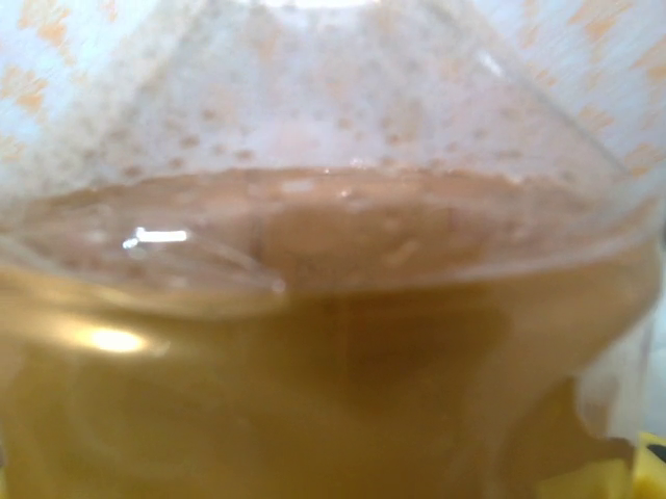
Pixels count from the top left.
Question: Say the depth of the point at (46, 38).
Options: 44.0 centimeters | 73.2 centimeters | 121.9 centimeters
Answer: 44.0 centimeters

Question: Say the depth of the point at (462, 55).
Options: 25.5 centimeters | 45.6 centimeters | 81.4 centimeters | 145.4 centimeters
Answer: 45.6 centimeters

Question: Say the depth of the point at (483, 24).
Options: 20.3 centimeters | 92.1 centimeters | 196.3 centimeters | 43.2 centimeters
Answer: 43.2 centimeters

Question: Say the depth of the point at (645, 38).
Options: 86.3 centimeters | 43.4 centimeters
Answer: 43.4 centimeters

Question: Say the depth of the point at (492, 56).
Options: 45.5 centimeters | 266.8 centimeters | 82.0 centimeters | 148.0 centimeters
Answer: 45.5 centimeters

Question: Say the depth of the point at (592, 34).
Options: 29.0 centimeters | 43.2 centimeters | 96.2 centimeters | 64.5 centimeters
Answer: 43.2 centimeters

